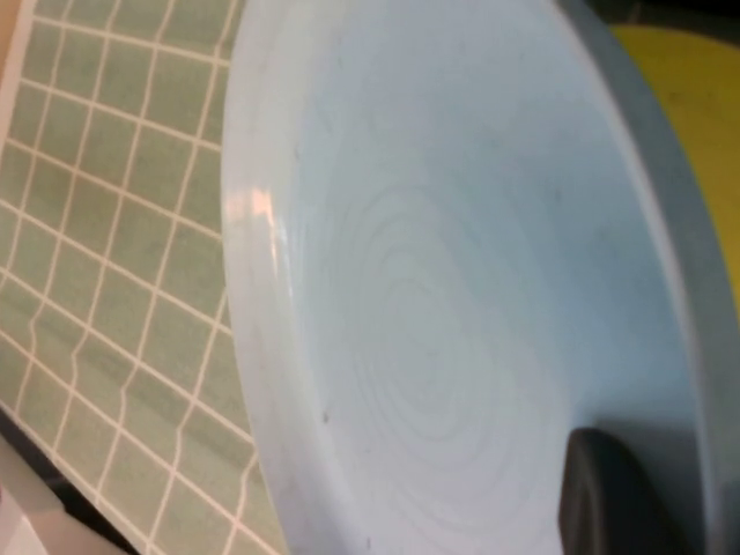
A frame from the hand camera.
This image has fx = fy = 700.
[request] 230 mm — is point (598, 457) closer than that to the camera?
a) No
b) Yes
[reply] b
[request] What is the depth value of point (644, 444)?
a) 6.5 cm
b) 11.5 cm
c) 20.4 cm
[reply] b
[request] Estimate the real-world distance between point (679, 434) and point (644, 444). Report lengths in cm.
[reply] 0.8 cm
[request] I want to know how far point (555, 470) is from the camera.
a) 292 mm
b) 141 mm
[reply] b
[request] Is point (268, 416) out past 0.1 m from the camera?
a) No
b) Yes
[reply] b
